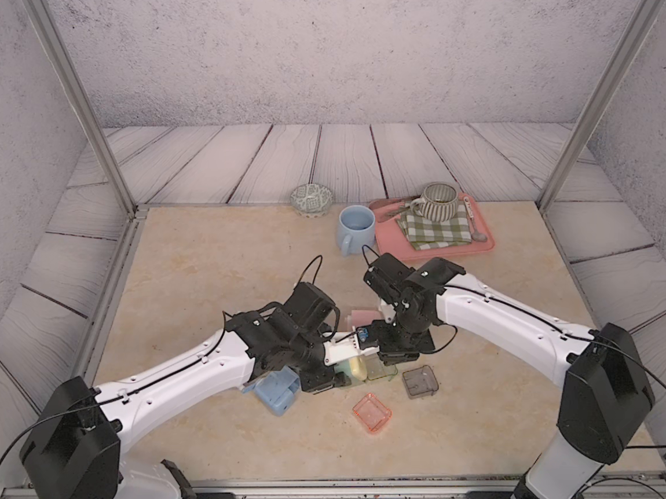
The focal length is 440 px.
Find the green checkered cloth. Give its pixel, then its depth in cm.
(421, 234), 114.7 cm
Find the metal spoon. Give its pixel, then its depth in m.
(478, 238), 1.144 m
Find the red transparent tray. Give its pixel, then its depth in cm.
(369, 409), 87.0 cm
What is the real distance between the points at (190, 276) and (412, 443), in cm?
62.8
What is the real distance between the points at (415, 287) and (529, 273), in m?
0.627
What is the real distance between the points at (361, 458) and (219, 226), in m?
0.682
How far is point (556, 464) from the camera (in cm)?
57.4
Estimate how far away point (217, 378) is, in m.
0.518
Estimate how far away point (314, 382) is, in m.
0.700
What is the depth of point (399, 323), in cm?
71.6
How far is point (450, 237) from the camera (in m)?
1.135
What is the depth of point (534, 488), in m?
0.633
